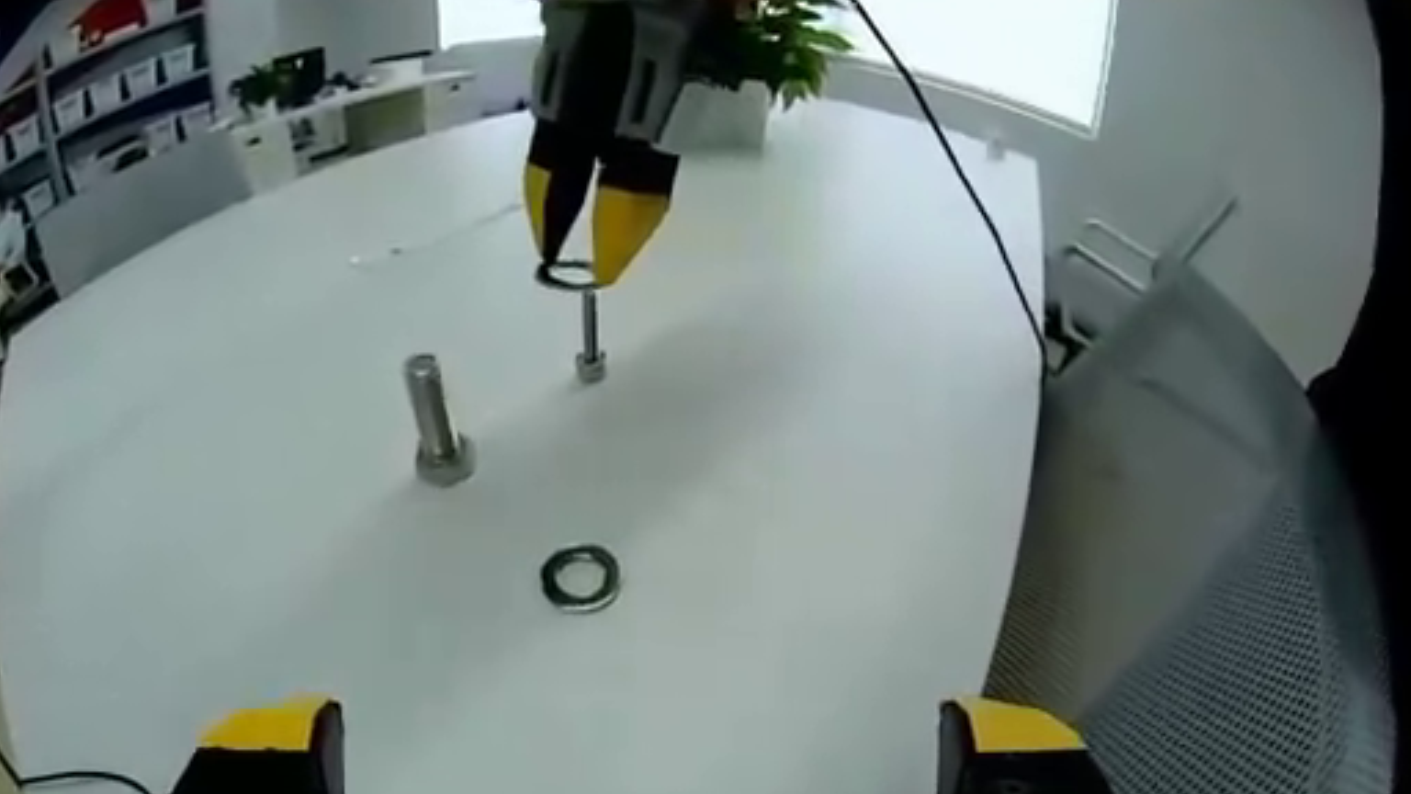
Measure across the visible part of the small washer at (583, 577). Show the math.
Actual size ≈ 3.4 cm
Opposite edges: (541, 577), (618, 577)
Size in pixels = 618 − 541 = 77 px
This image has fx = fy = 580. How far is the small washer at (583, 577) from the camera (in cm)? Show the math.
Depth = focal length × actual size / size in pixels = 580 × 3.4 / 77 = 25.6 cm
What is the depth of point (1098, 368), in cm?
33.9
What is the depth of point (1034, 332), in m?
0.45
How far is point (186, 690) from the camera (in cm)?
19.1
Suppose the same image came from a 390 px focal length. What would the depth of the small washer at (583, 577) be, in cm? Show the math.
Depth = focal length × actual size / size in pixels = 390 × 3.4 / 77 = 17.2 cm
